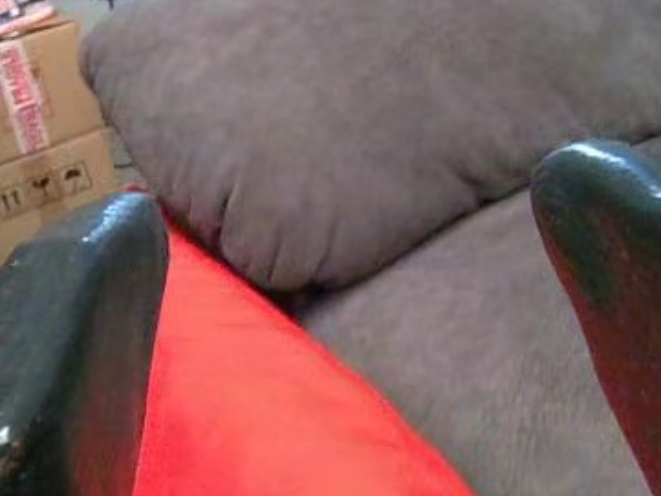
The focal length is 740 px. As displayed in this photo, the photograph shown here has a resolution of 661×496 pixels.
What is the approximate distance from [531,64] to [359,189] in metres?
0.148

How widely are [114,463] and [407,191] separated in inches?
13.86

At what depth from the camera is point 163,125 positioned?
1.339 ft

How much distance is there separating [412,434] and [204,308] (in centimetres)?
12.5

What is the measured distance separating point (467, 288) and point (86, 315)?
0.332 meters

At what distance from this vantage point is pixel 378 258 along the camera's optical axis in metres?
0.415

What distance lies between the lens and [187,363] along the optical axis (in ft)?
1.122

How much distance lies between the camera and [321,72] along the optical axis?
40.7 centimetres

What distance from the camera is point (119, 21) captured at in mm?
461

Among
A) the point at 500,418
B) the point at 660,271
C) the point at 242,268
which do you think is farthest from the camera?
the point at 242,268

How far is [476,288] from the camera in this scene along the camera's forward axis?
0.382 m

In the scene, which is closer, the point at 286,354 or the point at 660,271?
the point at 660,271

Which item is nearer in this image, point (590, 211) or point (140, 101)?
point (590, 211)

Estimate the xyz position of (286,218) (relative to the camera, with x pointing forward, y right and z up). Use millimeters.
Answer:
(391, -24, 16)

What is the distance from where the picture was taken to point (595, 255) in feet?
0.299

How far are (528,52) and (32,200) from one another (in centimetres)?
88.1

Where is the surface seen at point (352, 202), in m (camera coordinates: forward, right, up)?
(0.400, 0.011, 0.025)

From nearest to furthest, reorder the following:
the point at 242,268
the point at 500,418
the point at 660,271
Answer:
the point at 660,271, the point at 500,418, the point at 242,268

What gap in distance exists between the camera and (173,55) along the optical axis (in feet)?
1.364

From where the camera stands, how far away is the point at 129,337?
0.077m

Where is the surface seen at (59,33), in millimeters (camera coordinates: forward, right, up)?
(1060, -403, 318)

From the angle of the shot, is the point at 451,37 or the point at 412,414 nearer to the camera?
the point at 412,414

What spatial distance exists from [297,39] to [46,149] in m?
0.807
